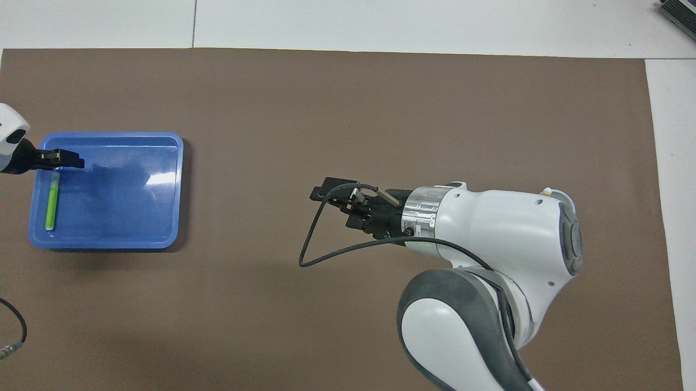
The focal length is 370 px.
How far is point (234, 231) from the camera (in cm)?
86.6
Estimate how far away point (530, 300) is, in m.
0.375
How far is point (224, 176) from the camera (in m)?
0.888
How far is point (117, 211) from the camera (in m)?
0.861
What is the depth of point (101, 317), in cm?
82.4
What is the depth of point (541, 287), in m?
0.368
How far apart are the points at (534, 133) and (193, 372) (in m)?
0.963
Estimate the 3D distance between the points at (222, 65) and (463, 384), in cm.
88.1
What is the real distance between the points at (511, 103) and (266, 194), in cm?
64.3
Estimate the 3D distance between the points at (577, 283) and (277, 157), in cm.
76.0
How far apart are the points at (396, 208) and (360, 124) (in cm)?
47.2
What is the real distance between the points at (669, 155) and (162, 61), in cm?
126.2
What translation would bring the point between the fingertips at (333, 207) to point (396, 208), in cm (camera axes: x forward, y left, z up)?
-12.7, -8.7, 0.3
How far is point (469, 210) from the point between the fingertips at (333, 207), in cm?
25.7
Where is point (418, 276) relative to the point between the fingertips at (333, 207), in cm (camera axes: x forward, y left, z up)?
-23.8, -9.4, -6.0
